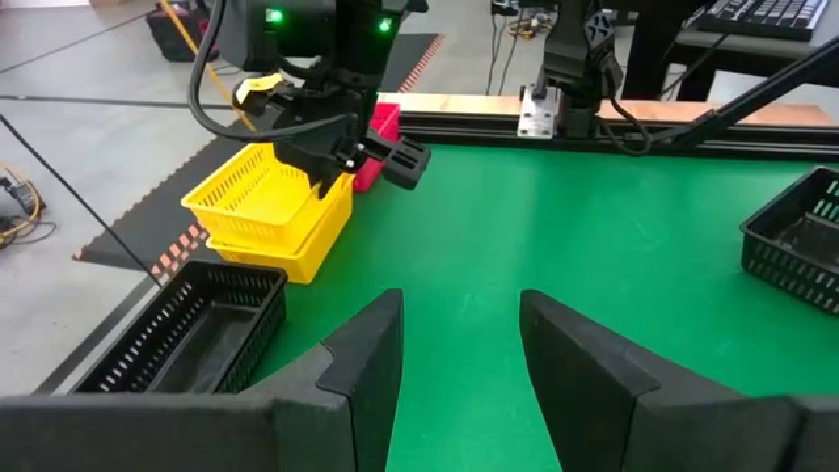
<question>How does the arm need to move the fingertips, in the gripper frame, to reach the black basket @ x=190, y=348? (Unit: millimeters)</question>
<answer>Left 234 mm, down 180 mm and forward 247 mm</answer>
<question>Need the left-right offset of the yellow basket @ x=243, y=197 wrt the fingertips. (Unit: millimeters)</question>
<answer>Left 222 mm</answer>
<question>How far is the yellow basket @ x=243, y=197 beyond where the jaws currently end, along the gripper axis? (Unit: millimeters)</question>
<answer>384 mm</answer>
